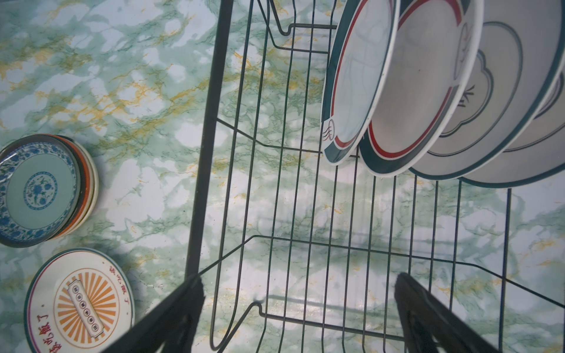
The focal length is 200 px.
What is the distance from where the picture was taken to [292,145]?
0.300m

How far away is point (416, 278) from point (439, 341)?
25.8 centimetres

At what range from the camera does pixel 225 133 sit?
1.013 ft

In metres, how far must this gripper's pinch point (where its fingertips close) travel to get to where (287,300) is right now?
0.224

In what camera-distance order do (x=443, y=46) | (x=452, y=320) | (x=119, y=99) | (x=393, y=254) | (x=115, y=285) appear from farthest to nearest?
(x=119, y=99)
(x=115, y=285)
(x=393, y=254)
(x=443, y=46)
(x=452, y=320)

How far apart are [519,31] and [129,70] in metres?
0.477

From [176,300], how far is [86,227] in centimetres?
36.0

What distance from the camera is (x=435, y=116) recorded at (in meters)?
0.151

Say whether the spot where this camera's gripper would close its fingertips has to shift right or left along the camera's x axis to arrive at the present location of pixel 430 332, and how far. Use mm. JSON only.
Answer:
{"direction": "right", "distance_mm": 47}

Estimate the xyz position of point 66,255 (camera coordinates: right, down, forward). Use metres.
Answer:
(-0.356, 0.121, 0.309)

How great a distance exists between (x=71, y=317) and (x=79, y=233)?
0.116 meters

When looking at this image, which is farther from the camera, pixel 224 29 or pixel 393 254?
pixel 393 254

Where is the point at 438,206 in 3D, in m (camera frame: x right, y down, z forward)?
(0.203, 0.044, 0.277)

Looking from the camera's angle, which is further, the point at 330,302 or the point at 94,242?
the point at 94,242

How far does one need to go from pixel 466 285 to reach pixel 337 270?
0.173 metres

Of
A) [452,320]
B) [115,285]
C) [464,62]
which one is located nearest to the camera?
[452,320]

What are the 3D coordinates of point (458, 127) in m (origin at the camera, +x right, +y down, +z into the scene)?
(0.157, -0.040, 0.188)

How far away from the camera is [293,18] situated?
31.4cm

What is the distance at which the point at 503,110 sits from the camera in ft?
0.489

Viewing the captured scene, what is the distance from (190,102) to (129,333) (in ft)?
1.032

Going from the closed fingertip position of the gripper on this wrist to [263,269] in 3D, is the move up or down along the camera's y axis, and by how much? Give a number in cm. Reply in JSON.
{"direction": "down", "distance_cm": 8.1}

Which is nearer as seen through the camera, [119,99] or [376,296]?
[376,296]

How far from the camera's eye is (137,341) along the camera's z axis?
0.066m

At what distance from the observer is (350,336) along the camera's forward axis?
27.5 centimetres

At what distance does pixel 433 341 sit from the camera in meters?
0.072

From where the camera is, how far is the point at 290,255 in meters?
0.288

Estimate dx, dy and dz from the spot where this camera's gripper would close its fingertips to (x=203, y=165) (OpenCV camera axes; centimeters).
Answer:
(-7.0, -5.6, 5.7)
